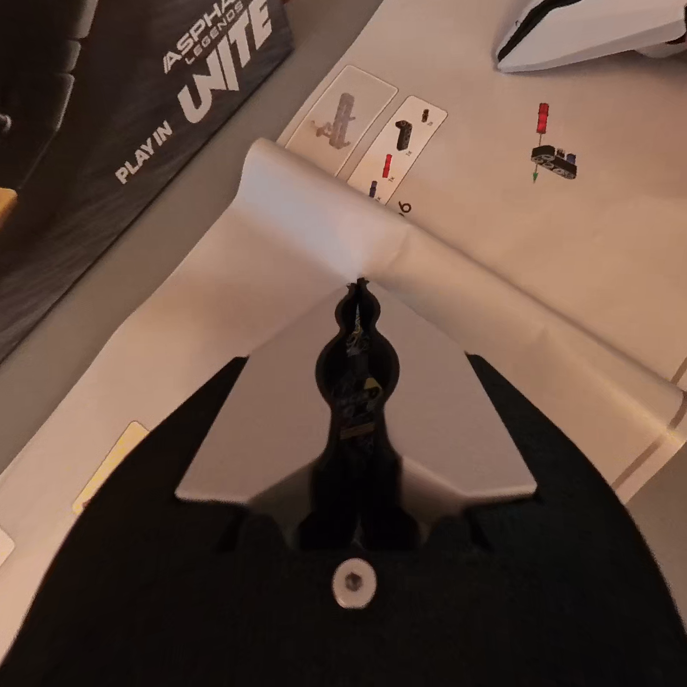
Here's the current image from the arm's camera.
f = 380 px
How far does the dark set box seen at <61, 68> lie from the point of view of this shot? about 11 centimeters
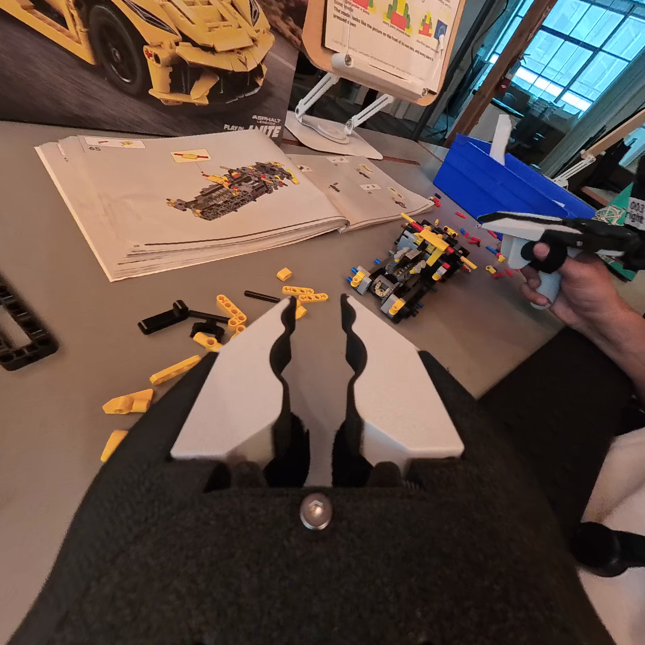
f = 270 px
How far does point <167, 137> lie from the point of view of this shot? about 35 centimeters
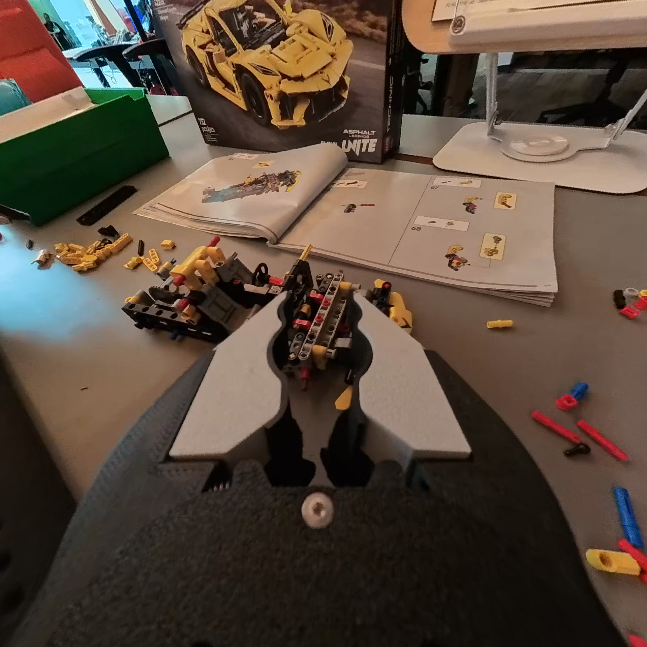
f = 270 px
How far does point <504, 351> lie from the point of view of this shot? about 19 centimeters
